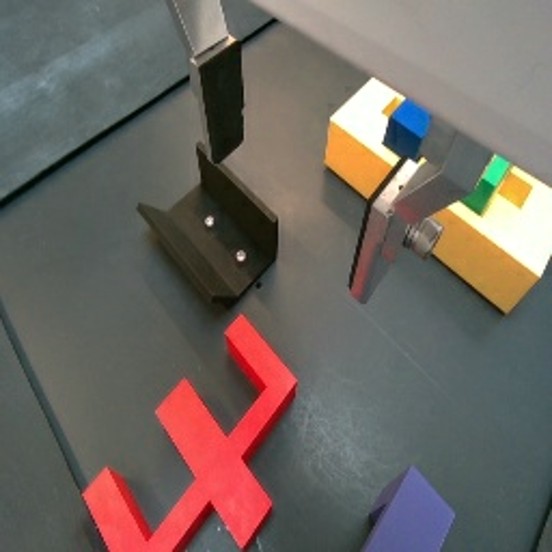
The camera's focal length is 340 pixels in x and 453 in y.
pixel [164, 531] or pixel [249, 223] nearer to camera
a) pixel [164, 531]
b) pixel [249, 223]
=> a)
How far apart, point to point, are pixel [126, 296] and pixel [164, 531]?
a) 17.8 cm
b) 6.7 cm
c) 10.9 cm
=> a)
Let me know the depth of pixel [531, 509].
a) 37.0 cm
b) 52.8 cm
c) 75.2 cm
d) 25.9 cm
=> d)
